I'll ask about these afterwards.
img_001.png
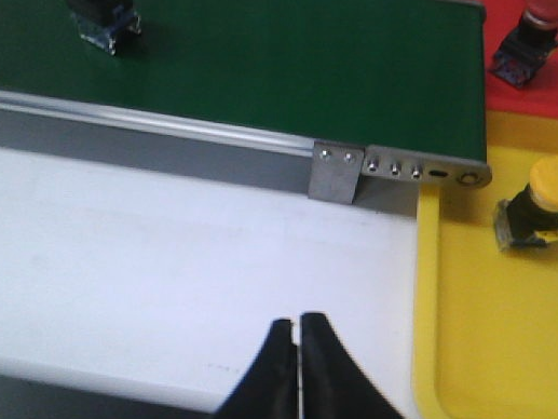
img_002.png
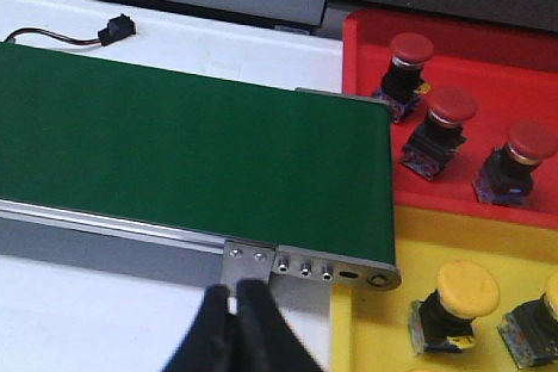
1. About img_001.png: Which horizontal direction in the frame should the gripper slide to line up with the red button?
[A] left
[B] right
B
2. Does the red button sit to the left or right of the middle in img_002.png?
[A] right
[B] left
A
